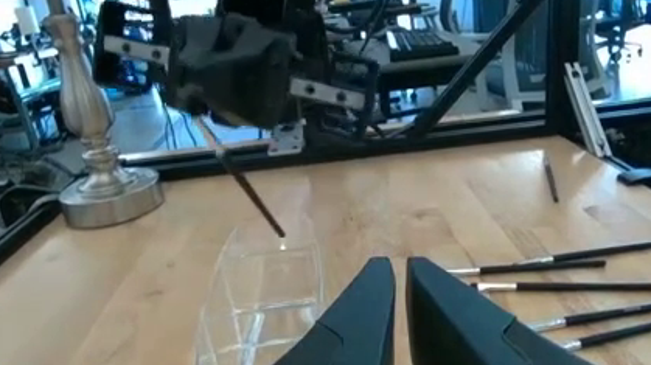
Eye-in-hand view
In this image, which is closer: point column 67, row 239 or point column 302, row 257?
Point column 302, row 257
How far from point column 569, row 247 is point column 302, row 257 (inches)?
~10.0 inches
What's the camera depth reading for point column 254, row 267 (inches)?
~19.6 inches
camera to point column 504, row 125 distance pls
Give it in inches.
~31.6 inches
What distance is point column 569, row 247 from the camera at (inches)?
~17.9 inches
